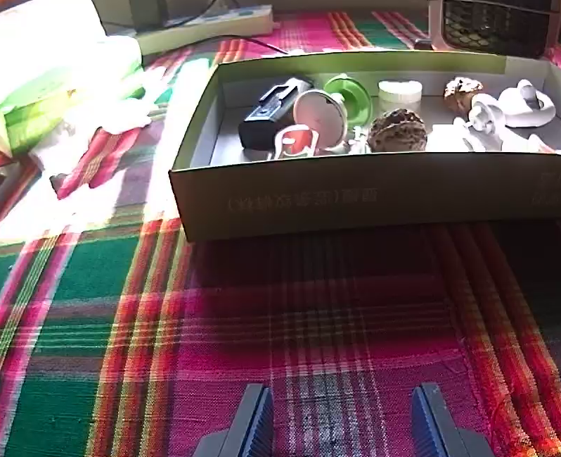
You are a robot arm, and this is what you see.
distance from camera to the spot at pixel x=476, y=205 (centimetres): 17
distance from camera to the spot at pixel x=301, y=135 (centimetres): 22
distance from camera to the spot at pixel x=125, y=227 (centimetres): 21
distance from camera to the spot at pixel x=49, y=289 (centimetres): 18
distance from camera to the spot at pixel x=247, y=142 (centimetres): 24
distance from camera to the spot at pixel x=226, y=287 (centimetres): 17
